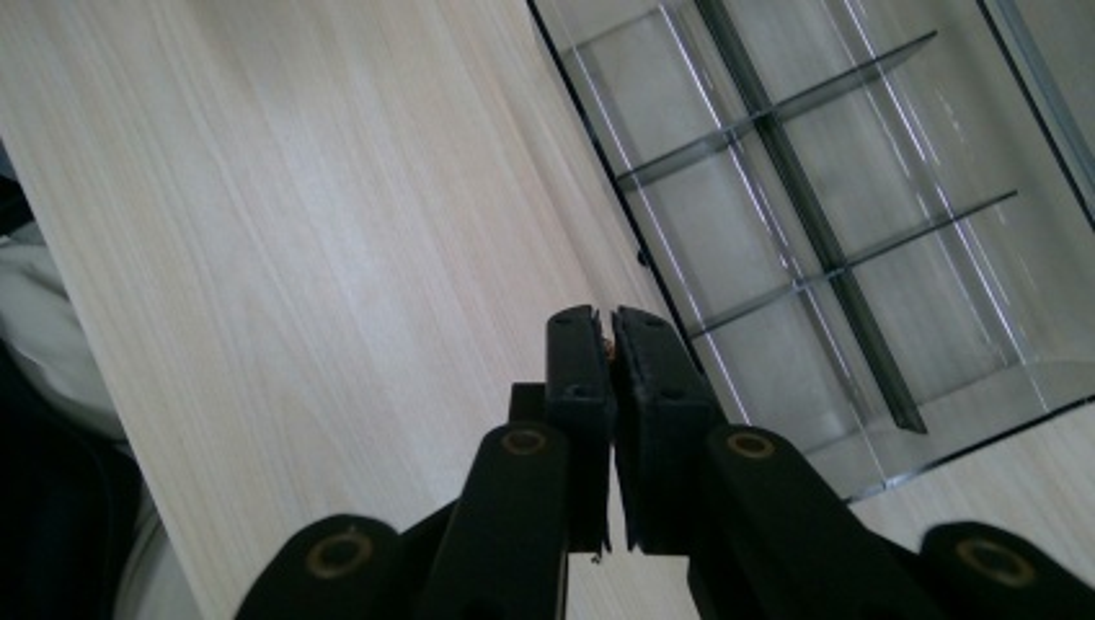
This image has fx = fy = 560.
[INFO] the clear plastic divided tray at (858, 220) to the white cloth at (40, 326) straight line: 16.1 inches
